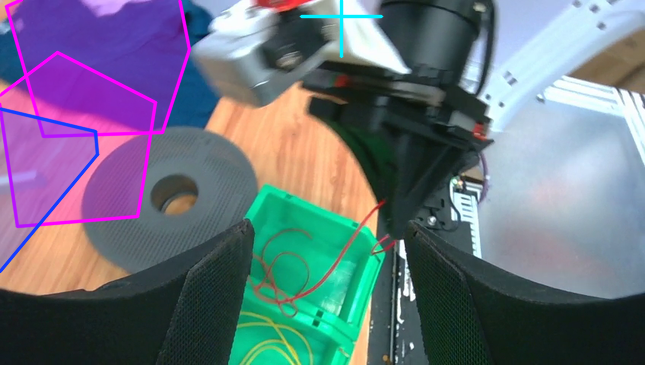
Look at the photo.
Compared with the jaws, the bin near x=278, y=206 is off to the left.
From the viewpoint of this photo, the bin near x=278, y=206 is 42.5 cm away.
